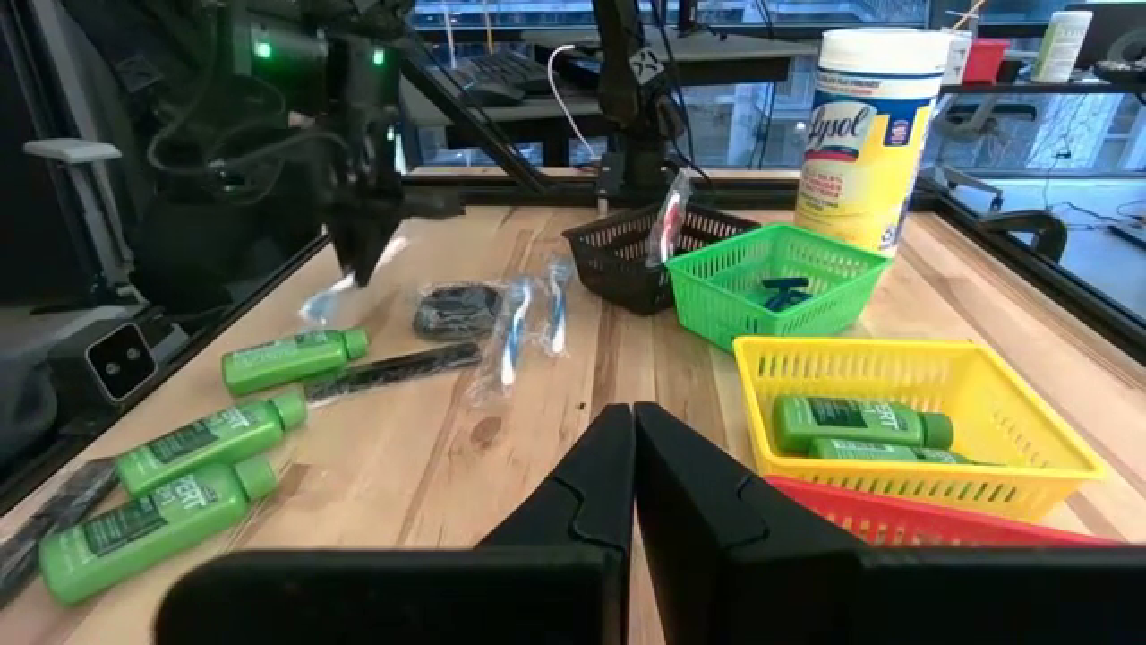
> Please say whether the green bottle at (104,549) appears left or right of the green basket at (702,285) in the photo.
left
> Which way does the green bottle at (104,549) need to move relative to the camera to reach the green basket at (702,285), farther or closer?
farther
> If the fingers spread to 1.7 cm, is the green bottle at (104,549) too wide for them? True or false?
true
> Is the green bottle at (104,549) down or up from the green basket at (702,285) as it appears in the image?
down
